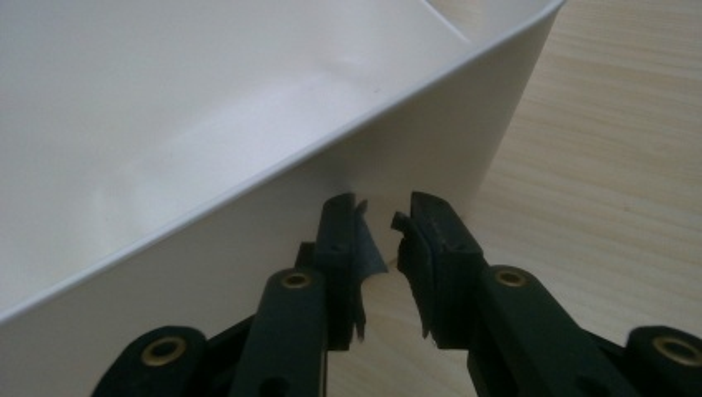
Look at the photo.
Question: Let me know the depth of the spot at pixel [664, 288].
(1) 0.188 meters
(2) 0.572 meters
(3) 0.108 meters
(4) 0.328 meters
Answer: 1

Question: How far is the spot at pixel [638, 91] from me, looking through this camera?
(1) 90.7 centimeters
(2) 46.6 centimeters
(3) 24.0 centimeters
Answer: 3

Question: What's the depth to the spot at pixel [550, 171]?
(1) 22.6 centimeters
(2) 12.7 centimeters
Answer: 1

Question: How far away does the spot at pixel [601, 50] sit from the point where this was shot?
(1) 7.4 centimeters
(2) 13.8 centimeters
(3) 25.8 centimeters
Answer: 3

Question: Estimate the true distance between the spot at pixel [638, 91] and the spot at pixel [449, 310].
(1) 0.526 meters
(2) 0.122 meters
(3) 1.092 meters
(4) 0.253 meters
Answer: 4

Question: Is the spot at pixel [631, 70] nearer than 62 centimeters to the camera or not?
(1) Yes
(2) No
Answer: 1

